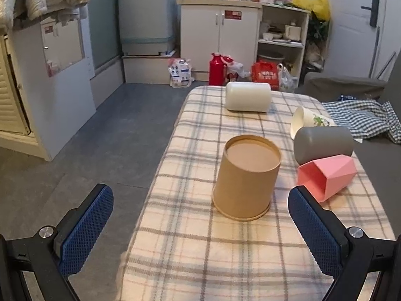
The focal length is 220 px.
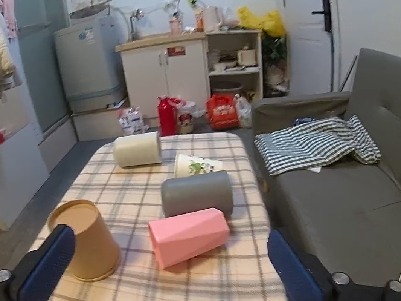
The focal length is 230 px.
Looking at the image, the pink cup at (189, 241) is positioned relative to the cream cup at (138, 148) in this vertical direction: down.
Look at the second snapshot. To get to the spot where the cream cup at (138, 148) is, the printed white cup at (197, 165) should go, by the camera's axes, 4.6 in left, 1.3 in up and 4.1 in forward.
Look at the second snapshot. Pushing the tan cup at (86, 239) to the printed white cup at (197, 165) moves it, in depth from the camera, farther
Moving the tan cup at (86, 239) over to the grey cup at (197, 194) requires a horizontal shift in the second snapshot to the right.
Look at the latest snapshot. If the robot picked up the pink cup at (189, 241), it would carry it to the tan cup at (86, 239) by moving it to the left in the frame.
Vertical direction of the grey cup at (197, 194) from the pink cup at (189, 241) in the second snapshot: up
